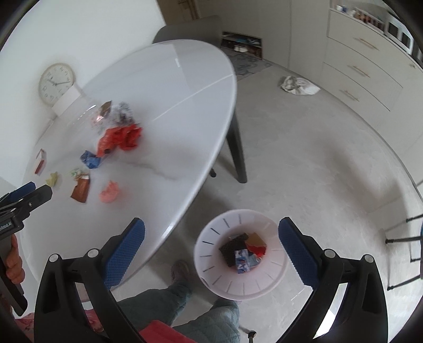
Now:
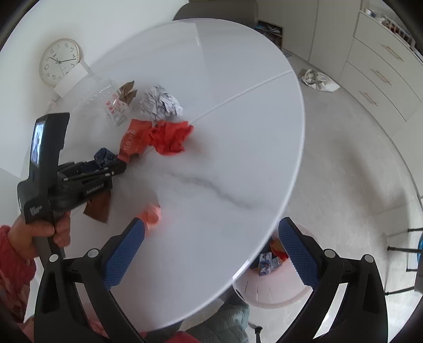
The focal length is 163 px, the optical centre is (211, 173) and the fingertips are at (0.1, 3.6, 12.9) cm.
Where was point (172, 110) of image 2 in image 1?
[131, 119]
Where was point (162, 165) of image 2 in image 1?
[124, 157]
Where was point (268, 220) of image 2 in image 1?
[188, 188]
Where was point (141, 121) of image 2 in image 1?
[111, 129]
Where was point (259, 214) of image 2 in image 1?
[181, 184]
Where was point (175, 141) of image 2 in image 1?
[130, 139]
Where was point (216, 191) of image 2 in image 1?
[153, 170]
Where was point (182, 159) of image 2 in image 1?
[136, 152]
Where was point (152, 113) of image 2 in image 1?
[117, 122]
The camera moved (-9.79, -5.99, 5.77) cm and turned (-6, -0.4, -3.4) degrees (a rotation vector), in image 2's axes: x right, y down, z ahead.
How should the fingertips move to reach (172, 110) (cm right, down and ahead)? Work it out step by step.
Match in image 1: (131, 119)
Lens distortion: too large to triangulate
Depth ≈ 22.6 cm
Right of the camera ≈ -5.8 cm
Down from the camera ≈ -9.5 cm
From the fingertips = (right, down, depth) − fingertips = (-5.8, -9.5, 22.6) − (0.1, 3.6, 12.9) = (-5.9, -13.1, 9.7) cm
Between the fingers? no
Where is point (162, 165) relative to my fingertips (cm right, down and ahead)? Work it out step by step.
Match in image 1: (124, 157)
Lens distortion: too large to triangulate
Depth ≈ 22.5 cm
Right of the camera ≈ -6.9 cm
Down from the camera ≈ -1.2 cm
From the fingertips = (right, down, depth) − fingertips = (-6.9, -1.2, 22.5) − (0.1, 3.6, 12.9) = (-7.0, -4.8, 9.6) cm
Between the fingers? no
